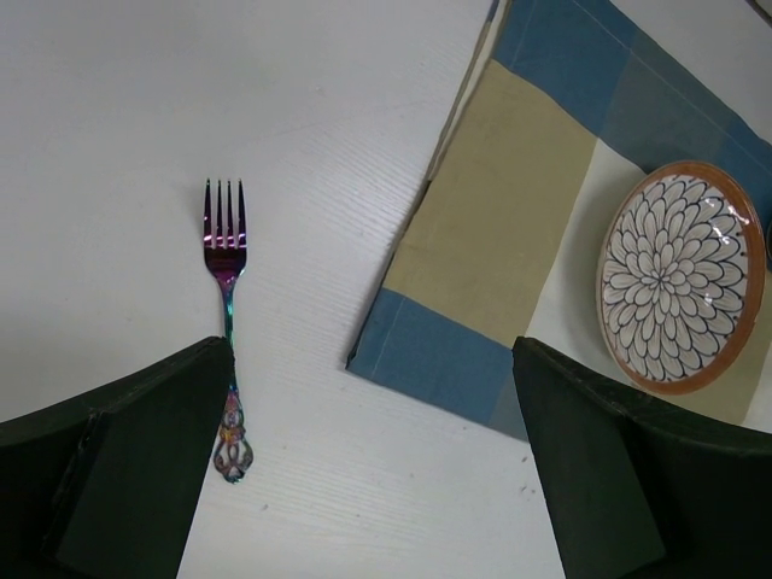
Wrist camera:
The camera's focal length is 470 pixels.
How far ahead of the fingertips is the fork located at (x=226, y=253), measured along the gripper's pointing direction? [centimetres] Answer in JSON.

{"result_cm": 13.1}

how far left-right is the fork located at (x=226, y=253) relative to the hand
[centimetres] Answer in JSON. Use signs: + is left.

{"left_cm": 9.9}

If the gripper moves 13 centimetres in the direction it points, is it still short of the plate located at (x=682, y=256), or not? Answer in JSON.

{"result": true}

